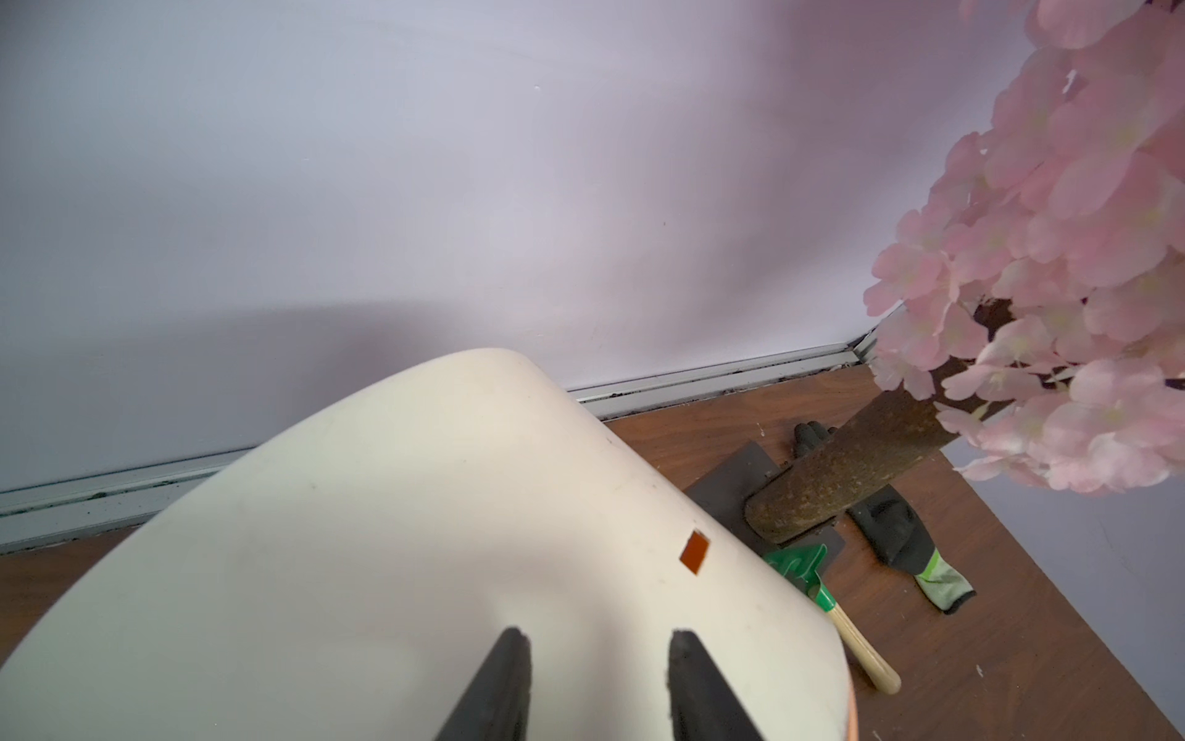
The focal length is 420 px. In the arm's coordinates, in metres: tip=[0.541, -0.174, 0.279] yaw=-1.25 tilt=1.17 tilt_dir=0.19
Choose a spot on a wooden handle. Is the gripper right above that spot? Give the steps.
Wooden handle: at (886, 680)
Where the gripper would land: (573, 655)
Gap right in the picture: about 0.352 m
Gap up in the picture: about 0.033 m, after correcting for the viewing angle (in raw pixels, the point is below the landing spot)
Picture right, in the arm's axes = (cos(yaw), sin(yaw)) = (cos(-1.25), sin(-1.25)) = (0.315, -0.949)
Picture up, in the arm's axes = (-sin(yaw), cos(yaw)) = (0.949, 0.315)
Move = gap right * picture right + gap up * picture up = 0.352 * (0.315, -0.949) + 0.033 * (0.949, 0.315) = (0.142, -0.324) m
New position = tip + move = (0.541, -0.174) + (0.142, -0.324) = (0.683, -0.498) m
Length of the move = sqrt(0.142^2 + (-0.324)^2) = 0.354 m
Lined up (within 0.02 m)? 0.354 >= 0.02, so no
